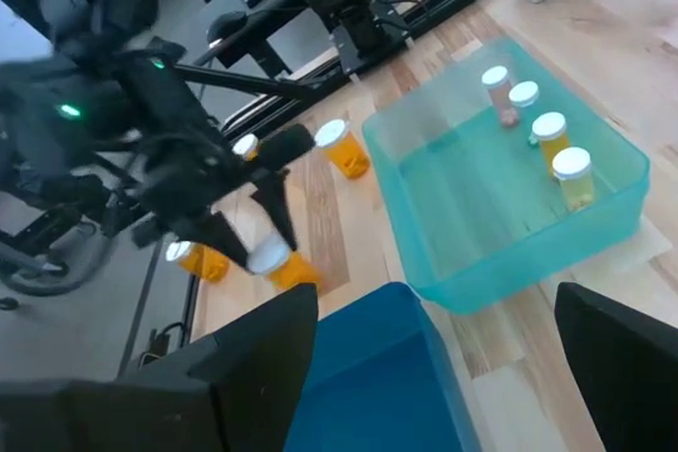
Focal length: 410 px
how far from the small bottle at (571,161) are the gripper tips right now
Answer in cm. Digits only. 23.8
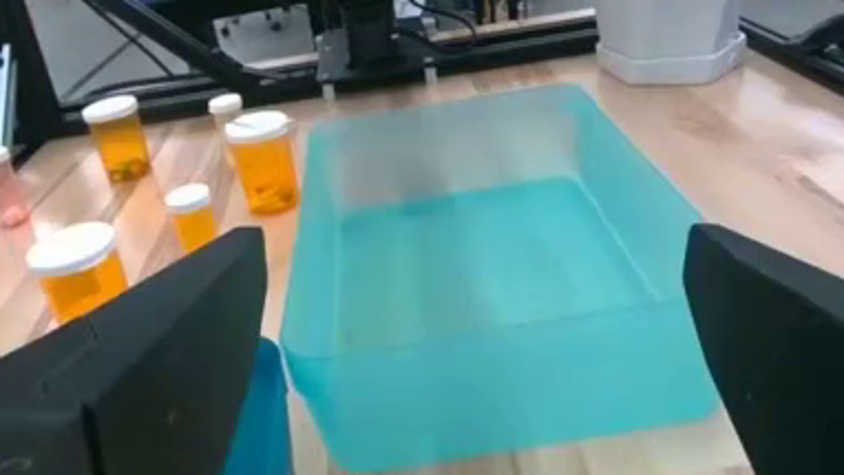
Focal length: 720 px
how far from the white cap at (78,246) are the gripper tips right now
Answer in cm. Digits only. 33.0
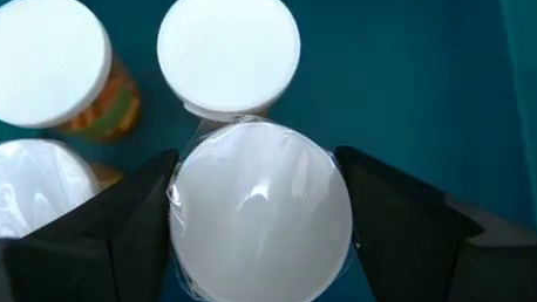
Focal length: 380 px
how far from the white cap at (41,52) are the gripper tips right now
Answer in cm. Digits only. 7.7
